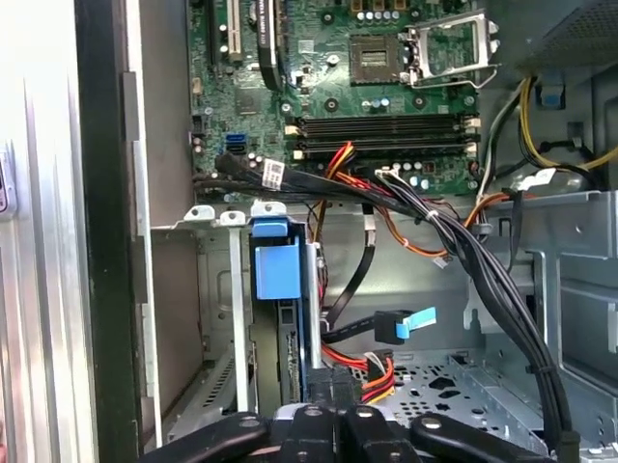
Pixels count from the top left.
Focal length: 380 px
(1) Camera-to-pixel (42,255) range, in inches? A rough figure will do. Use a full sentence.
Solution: From where the picture was taken, pixel (42,255) is about 14 in away.
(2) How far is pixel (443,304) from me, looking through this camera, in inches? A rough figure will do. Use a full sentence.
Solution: The estimated depth of pixel (443,304) from the camera is 14 in.
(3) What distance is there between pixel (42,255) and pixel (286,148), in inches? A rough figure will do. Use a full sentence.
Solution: In the real scene, pixel (42,255) and pixel (286,148) are separated by 10 in, point to point.
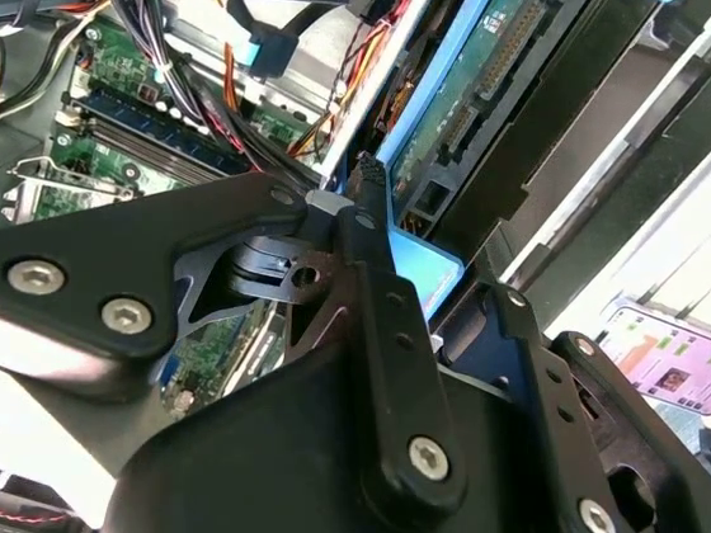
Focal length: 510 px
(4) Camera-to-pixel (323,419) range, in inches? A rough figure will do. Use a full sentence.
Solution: From where the picture was taken, pixel (323,419) is about 3 in away.
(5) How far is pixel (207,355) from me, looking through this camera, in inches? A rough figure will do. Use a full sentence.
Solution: The estimated depth of pixel (207,355) from the camera is 16 in.
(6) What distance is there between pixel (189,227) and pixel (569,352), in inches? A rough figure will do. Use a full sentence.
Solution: In the real scene, pixel (189,227) and pixel (569,352) are separated by 3 in, point to point.
